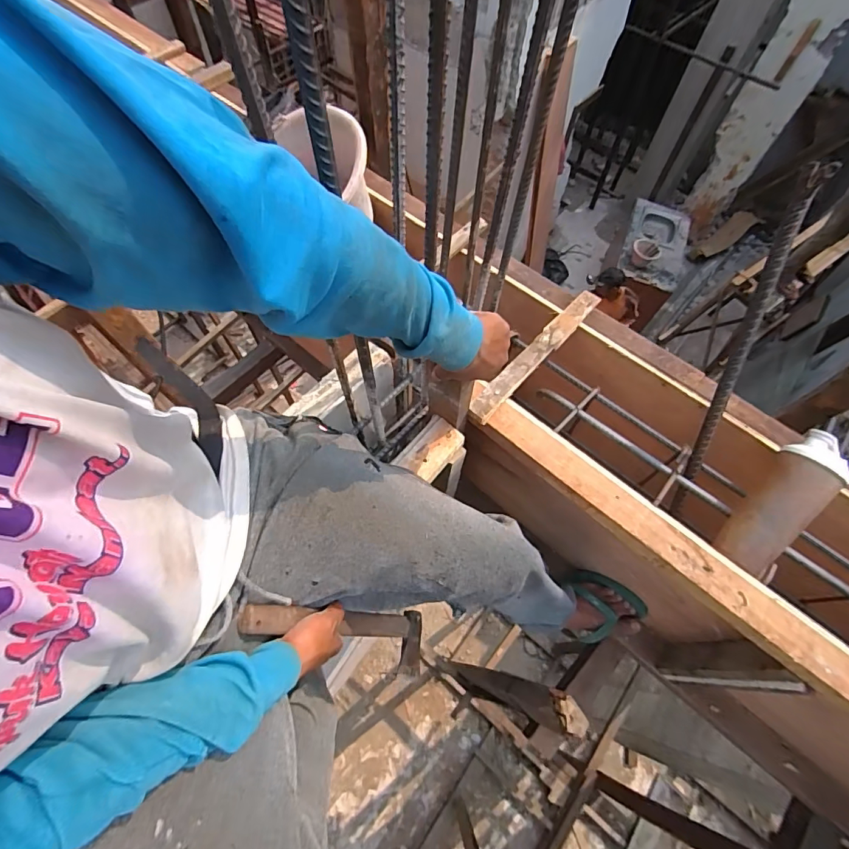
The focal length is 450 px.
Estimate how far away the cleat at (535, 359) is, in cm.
73.2
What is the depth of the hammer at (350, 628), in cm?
58.9
